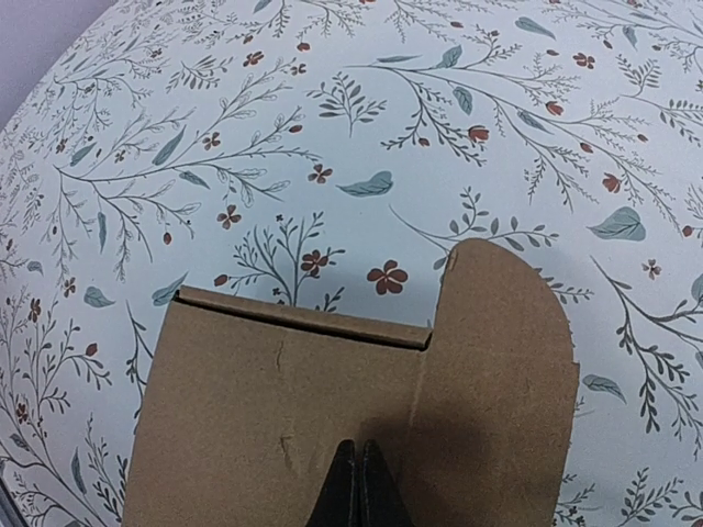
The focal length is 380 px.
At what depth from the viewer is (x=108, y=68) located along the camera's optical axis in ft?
0.99

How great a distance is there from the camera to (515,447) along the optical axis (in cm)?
8.8

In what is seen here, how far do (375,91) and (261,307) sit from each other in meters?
0.15

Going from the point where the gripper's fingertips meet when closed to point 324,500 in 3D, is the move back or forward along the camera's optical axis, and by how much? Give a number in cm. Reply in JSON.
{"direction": "back", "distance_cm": 2.9}

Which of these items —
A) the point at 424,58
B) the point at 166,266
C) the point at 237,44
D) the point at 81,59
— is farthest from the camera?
the point at 81,59

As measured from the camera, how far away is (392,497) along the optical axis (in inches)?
2.52

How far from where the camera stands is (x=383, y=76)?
0.21 meters

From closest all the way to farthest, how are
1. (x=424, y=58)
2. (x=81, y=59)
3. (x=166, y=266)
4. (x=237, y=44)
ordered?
(x=166, y=266), (x=424, y=58), (x=237, y=44), (x=81, y=59)

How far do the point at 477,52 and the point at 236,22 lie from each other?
8.19 inches

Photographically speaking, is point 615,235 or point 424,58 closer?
point 615,235

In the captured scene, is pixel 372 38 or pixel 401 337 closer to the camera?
pixel 401 337

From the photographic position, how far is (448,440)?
0.09 meters

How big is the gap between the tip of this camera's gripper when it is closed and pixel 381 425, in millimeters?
10

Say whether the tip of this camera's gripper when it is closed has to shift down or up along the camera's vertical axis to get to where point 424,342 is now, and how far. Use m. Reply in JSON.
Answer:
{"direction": "up", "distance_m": 0.030}

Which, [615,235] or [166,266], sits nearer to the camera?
[615,235]

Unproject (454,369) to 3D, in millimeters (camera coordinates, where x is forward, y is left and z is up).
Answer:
(99, -28, -30)

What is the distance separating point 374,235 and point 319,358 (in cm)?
8.3

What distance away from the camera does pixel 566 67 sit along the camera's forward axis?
194 mm

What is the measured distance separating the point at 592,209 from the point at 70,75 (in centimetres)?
53.3

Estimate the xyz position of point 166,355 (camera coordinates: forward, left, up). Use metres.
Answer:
(0.117, 0.065, -0.033)

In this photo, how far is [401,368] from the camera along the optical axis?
0.10 metres

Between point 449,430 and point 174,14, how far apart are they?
442 mm

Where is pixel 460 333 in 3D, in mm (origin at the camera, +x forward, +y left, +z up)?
(103, -31, -21)

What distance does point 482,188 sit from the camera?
0.17 metres

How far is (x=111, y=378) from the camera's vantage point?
175 mm

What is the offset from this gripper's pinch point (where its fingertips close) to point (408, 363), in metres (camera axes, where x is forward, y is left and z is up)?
(0.008, -0.014, 0.024)

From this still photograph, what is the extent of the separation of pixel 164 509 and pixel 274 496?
0.141 ft
